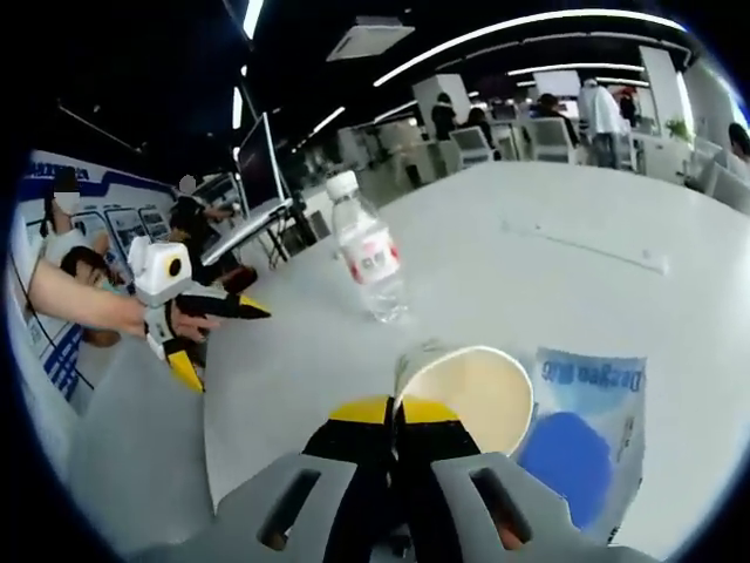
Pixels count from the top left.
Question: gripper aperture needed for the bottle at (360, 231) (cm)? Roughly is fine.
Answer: 5

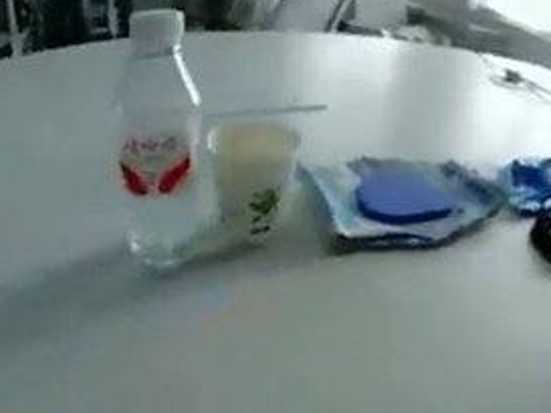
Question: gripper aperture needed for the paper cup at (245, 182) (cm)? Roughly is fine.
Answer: 5

